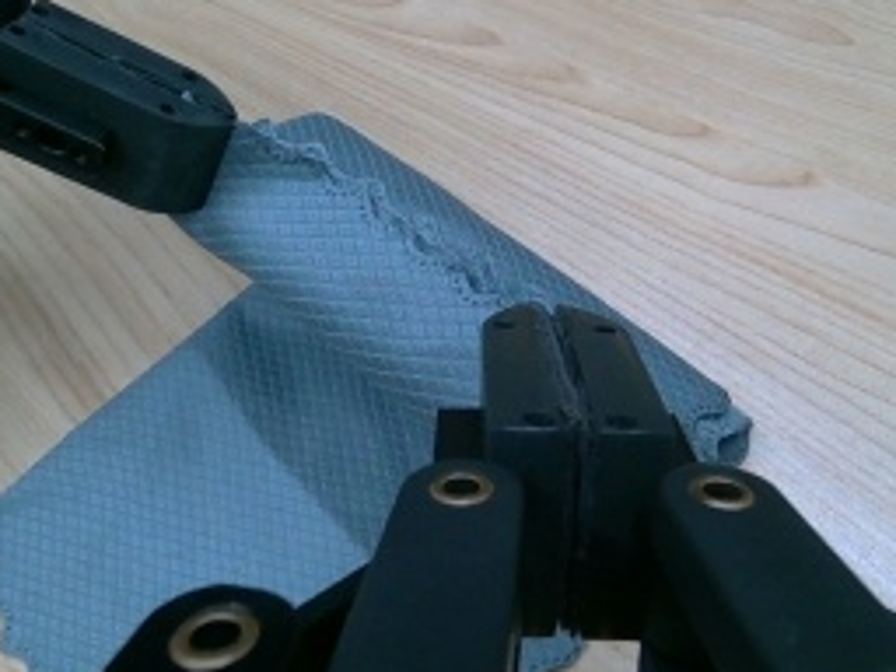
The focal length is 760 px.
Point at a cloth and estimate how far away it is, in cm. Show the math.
Pixel: (222, 481)
Edges: (3, 643), (449, 198)
Apparent size = √((449 - 3)² + (643 - 198)²) = 630 px
Real size ≈ 13.8 cm
Distance from the camera = focal length × real size / apparent size = 760 × 13.8 / 630 = 16.6 cm
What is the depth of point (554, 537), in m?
0.077
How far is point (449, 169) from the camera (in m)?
0.229
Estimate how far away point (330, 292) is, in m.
0.140
